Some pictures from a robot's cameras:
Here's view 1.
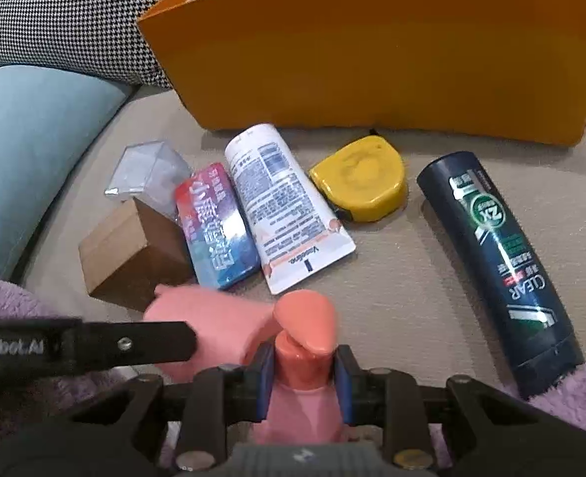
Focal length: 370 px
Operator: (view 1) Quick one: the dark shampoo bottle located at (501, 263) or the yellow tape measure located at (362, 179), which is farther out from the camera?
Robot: The yellow tape measure, by depth.
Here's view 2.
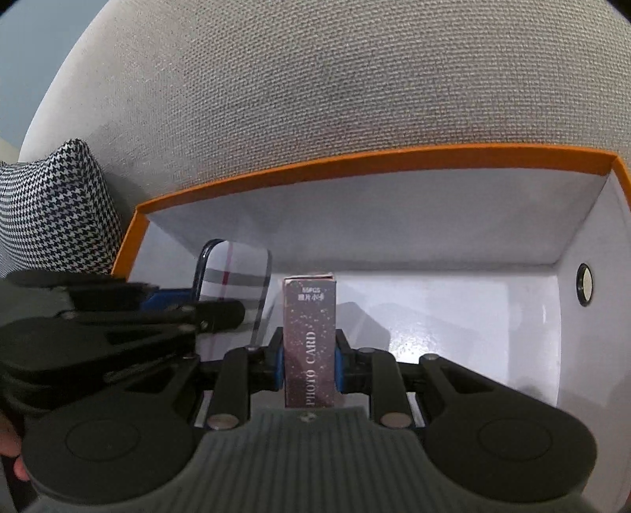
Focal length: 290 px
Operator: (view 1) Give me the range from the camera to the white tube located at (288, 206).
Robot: It's roughly 0.204 metres from the lens.
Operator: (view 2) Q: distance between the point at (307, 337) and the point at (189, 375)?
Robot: Looks like 0.048 metres.
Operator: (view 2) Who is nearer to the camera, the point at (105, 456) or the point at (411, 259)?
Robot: the point at (105, 456)
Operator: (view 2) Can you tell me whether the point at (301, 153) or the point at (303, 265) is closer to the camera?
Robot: Should be the point at (301, 153).
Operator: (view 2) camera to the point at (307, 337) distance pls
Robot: Approximately 0.109 metres.
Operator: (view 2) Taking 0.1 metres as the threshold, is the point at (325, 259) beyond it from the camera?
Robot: yes
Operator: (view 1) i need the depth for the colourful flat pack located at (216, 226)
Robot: Looks like 0.220 metres.
